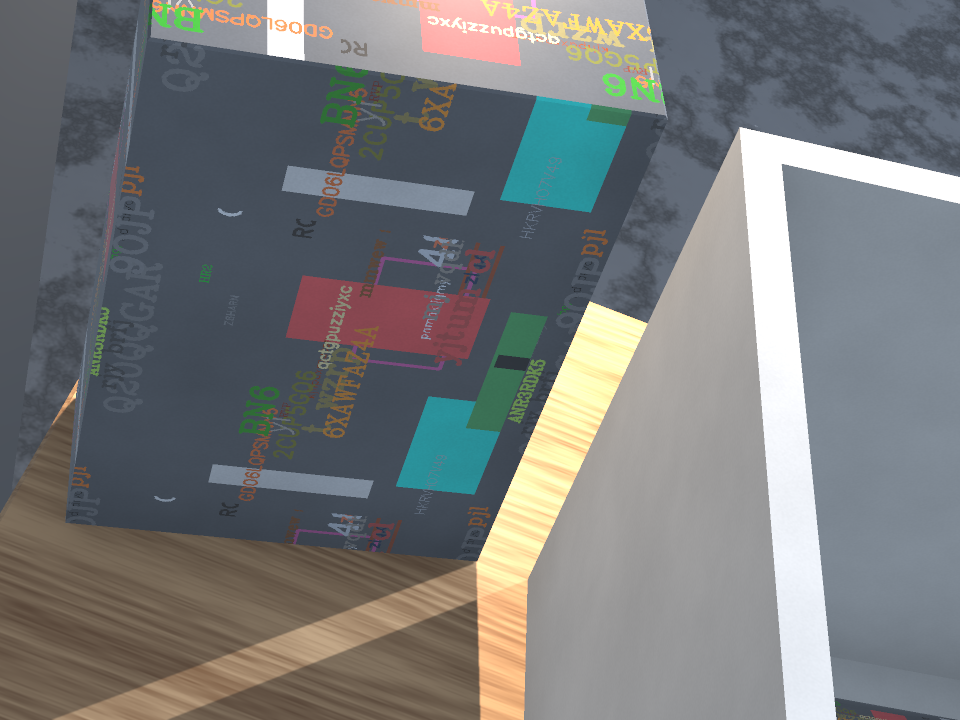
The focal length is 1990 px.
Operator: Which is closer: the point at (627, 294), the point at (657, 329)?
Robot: point at (657, 329)
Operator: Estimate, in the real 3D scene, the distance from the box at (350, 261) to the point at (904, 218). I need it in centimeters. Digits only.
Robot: 16.1
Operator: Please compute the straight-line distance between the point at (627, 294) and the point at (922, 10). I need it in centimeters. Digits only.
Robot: 75.8
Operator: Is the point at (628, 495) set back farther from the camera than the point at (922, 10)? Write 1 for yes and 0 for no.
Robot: 0
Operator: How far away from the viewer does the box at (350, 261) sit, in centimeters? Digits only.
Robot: 58.8
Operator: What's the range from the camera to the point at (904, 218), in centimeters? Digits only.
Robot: 55.9
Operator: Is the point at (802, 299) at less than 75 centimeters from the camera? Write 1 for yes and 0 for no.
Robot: 1
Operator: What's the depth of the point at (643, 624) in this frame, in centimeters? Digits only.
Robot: 54.6
